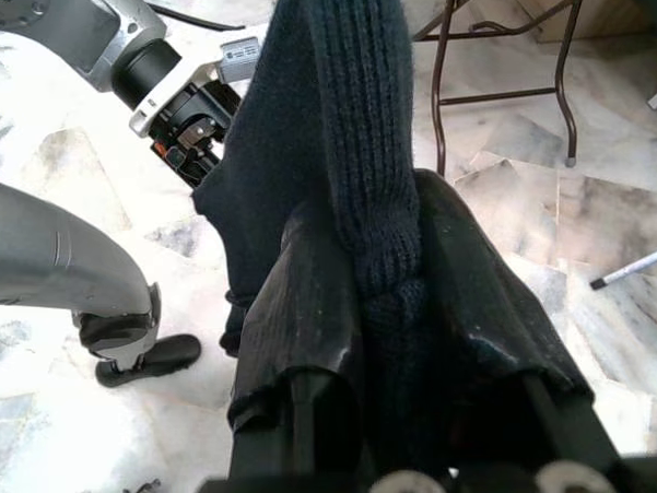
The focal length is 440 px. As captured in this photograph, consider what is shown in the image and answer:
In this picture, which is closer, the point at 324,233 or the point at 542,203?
the point at 324,233

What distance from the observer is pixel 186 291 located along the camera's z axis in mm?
914

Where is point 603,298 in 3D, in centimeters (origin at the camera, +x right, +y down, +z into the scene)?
(67.1, 12.8, 106.5)

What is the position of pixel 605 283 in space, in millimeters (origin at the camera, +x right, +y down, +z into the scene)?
(670, 90, 1059)

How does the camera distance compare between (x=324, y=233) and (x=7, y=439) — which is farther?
(x=7, y=439)

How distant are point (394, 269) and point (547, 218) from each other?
122.9 centimetres

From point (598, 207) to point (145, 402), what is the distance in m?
1.213

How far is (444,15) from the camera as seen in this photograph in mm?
1064

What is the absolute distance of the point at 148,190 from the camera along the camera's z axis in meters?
0.994

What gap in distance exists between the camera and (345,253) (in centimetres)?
6.8

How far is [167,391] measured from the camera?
0.830m

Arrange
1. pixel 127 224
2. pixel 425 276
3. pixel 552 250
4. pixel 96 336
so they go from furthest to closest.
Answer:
pixel 552 250
pixel 127 224
pixel 96 336
pixel 425 276

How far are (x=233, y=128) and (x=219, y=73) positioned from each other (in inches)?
6.83

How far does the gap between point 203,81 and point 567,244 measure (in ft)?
3.640

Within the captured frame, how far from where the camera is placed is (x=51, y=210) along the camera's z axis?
0.358 meters

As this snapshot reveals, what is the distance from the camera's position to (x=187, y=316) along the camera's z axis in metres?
0.894

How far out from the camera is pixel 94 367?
81.5 cm

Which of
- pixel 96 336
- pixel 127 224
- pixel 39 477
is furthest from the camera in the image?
pixel 127 224

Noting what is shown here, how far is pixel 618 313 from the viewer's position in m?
1.054

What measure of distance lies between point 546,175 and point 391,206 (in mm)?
1315

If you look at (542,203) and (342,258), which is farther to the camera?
(542,203)

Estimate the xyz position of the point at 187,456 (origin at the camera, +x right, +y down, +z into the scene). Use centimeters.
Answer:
(-25.4, 37.8, 79.2)
